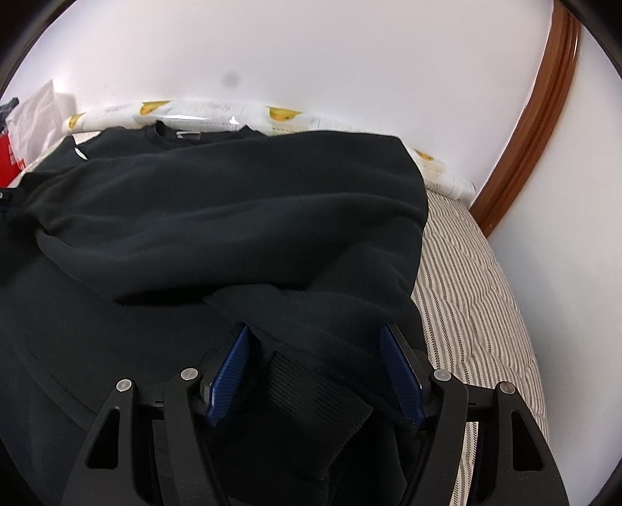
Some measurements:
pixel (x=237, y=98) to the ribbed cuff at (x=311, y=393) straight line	0.426 metres
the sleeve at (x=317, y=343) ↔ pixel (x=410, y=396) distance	0.053 metres
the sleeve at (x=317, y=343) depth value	0.112 metres
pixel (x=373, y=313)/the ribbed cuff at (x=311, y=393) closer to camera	the ribbed cuff at (x=311, y=393)
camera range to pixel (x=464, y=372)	0.166 metres
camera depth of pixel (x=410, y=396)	0.071 metres
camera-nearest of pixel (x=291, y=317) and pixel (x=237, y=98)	pixel (x=291, y=317)
